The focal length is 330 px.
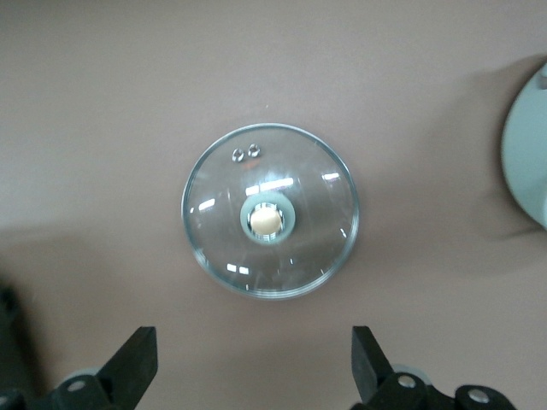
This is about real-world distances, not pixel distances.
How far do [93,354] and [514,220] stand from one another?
0.63 m

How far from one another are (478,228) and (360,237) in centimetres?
16.1

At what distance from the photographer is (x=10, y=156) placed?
1.475 feet

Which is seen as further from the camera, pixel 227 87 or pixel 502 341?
pixel 502 341

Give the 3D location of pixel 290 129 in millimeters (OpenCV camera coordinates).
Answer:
(18, -104, 434)

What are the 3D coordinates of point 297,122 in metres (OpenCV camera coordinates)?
(0.028, -0.113, 0.433)

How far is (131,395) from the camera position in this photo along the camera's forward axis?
0.12m

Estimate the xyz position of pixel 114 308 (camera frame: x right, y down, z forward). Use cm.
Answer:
(-23.6, 14.6, 48.1)

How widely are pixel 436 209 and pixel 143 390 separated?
420 millimetres

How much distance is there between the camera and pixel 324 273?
1.519ft

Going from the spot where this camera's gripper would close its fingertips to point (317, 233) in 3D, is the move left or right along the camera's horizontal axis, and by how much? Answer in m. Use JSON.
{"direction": "right", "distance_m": 0.067}

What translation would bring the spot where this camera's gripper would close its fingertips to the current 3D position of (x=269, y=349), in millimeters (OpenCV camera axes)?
(1, 145, 320)

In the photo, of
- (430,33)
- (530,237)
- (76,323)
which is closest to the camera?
(430,33)

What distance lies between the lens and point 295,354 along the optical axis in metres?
0.48

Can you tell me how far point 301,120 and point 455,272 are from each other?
30.0 cm

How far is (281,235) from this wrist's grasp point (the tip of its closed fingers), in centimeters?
26.1

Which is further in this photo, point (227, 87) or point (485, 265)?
point (485, 265)

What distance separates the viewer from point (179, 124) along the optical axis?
0.44 m

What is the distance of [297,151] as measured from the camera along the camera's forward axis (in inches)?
17.28

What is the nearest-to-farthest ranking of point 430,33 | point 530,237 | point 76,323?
point 430,33 < point 530,237 < point 76,323

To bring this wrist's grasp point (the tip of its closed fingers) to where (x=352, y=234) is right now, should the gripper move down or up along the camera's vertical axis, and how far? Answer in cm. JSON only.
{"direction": "up", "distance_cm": 2.7}

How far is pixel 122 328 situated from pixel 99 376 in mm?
424

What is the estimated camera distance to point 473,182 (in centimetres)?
43.9

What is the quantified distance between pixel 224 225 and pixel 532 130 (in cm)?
38.4

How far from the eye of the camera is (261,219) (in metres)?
0.41

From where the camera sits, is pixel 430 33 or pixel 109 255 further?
pixel 109 255

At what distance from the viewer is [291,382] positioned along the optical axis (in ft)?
1.61
